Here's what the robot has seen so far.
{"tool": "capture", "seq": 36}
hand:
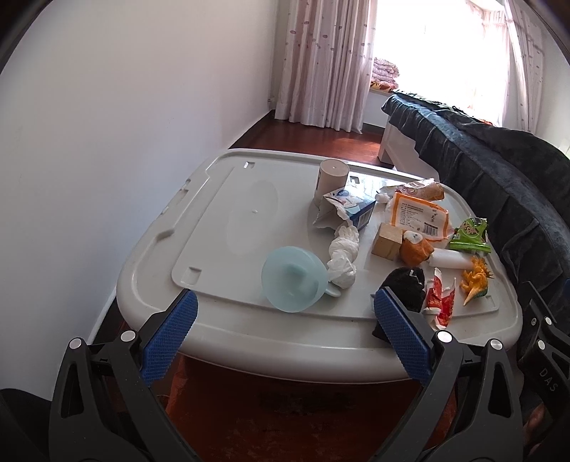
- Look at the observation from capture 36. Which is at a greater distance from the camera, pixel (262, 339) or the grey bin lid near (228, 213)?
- The grey bin lid near (228, 213).
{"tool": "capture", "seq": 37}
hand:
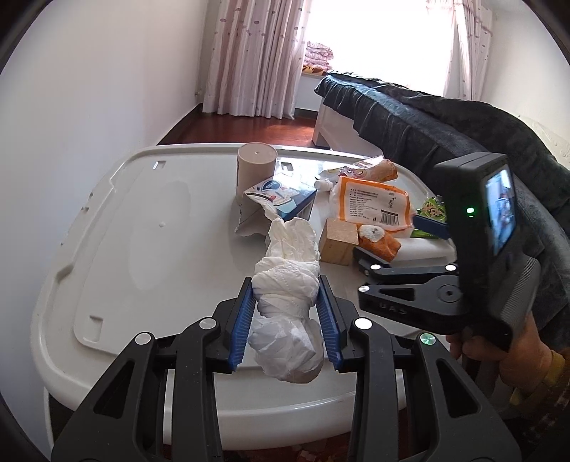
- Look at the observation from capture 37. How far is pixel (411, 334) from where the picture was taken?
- Roughly 176 mm.
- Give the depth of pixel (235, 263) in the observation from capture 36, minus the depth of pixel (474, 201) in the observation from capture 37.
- 191 mm.
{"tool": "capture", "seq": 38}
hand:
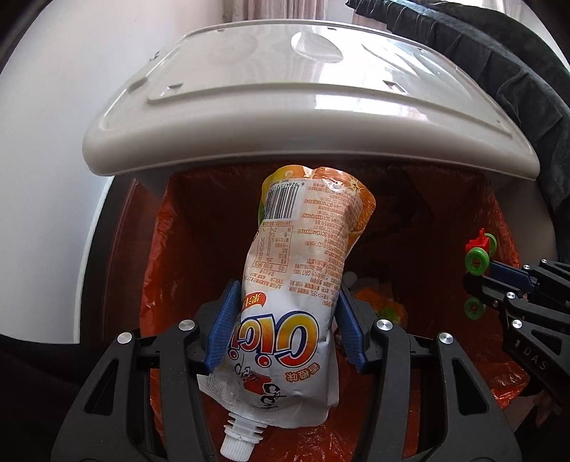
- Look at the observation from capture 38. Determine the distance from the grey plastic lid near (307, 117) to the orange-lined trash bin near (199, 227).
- Roughly 133 mm.
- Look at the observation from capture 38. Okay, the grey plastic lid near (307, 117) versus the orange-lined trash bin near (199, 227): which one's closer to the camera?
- The grey plastic lid.
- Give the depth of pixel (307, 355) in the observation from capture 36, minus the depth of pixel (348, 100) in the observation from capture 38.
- 35 mm.
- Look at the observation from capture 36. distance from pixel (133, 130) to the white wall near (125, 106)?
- Roughly 79 mm.
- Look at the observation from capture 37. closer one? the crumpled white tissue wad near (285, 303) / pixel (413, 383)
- Pixel (413, 383).
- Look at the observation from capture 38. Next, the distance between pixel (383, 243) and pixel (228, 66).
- Roughly 318 mm.
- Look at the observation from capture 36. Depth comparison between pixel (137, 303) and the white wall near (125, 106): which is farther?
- The white wall near (125, 106).
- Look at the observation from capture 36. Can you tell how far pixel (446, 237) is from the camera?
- Roughly 294 mm.
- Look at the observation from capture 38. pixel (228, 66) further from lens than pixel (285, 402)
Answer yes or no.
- Yes.
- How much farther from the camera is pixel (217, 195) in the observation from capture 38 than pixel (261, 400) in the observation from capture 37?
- 66 mm.
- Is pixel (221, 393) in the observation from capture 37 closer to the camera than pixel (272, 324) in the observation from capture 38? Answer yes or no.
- No.
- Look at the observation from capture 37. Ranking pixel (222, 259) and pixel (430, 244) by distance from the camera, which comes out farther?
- Pixel (430, 244).
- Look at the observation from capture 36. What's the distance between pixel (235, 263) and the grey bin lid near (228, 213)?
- Roughly 100 mm.
